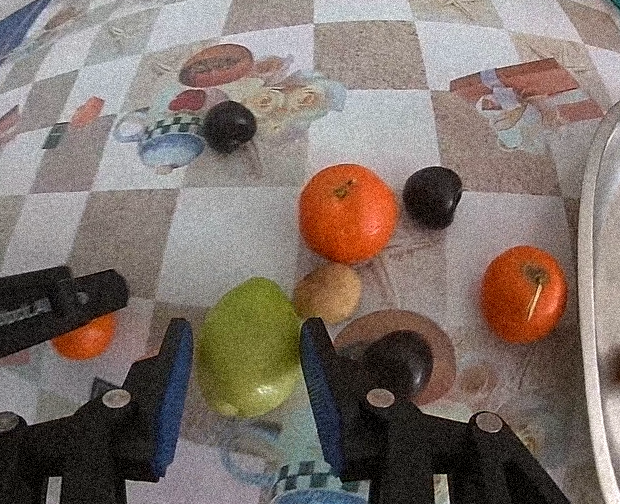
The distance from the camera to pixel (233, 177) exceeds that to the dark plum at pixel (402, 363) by 5.7 cm.
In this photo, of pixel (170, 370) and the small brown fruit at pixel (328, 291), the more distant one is the small brown fruit at pixel (328, 291).
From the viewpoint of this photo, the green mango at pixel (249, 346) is 10.3 cm away.
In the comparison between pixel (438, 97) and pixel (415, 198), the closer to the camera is pixel (415, 198).
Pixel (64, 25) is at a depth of 29.0 cm.
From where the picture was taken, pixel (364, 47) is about 19.8 cm away.
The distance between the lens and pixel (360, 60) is 19.6 cm.
